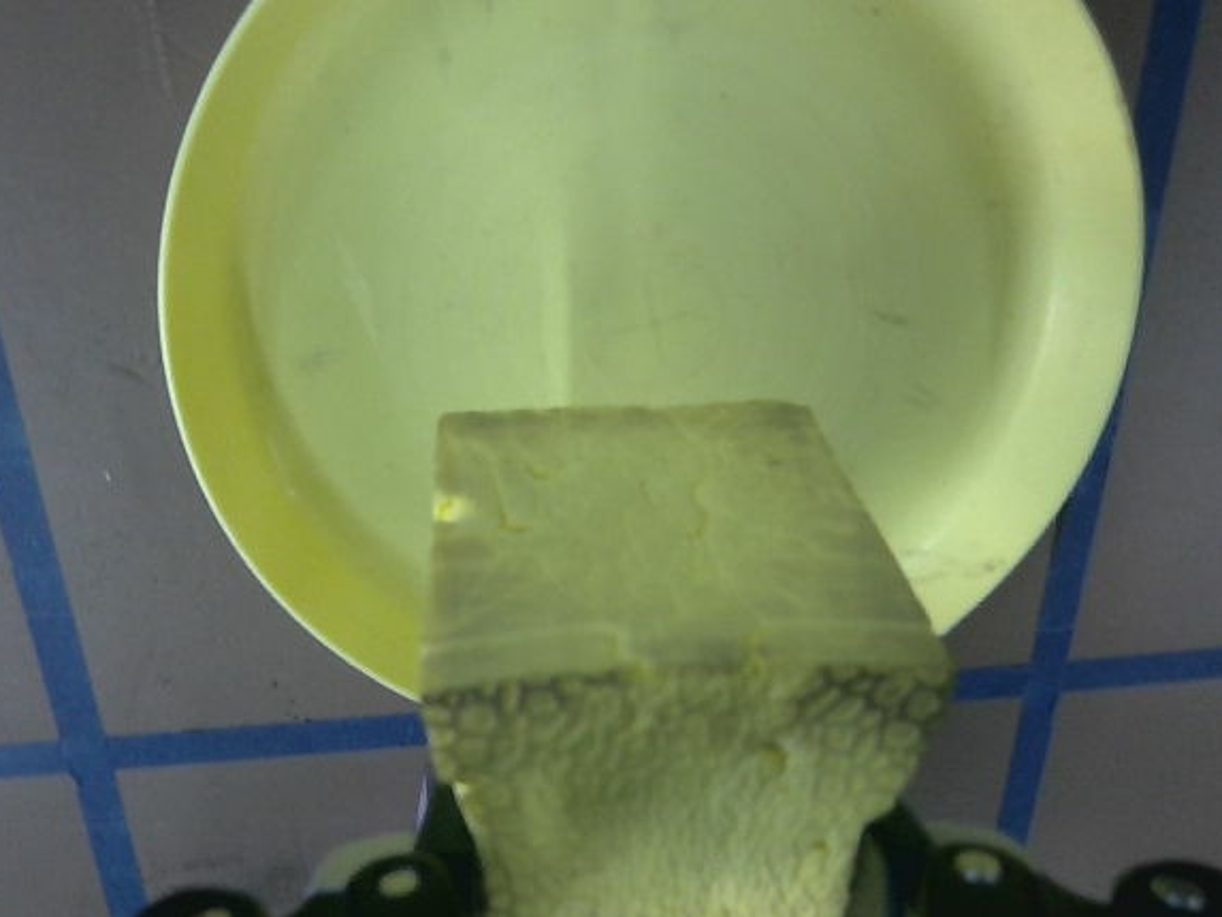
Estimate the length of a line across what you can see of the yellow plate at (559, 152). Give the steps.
True size ≈ 18.5 cm
Edges: (161, 295), (1135, 295)
Apparent size = 1135 − 161 = 974 px
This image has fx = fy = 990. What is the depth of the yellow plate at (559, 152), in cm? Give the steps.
Depth = focal length × true size / apparent size = 990 × 18.5 / 974 = 18.8 cm
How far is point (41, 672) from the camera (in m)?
0.23
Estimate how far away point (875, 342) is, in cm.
20.9
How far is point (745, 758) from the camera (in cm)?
11.2
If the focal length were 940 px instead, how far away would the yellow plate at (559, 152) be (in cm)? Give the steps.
Depth = focal length × true size / apparent size = 940 × 18.5 / 974 = 17.9 cm
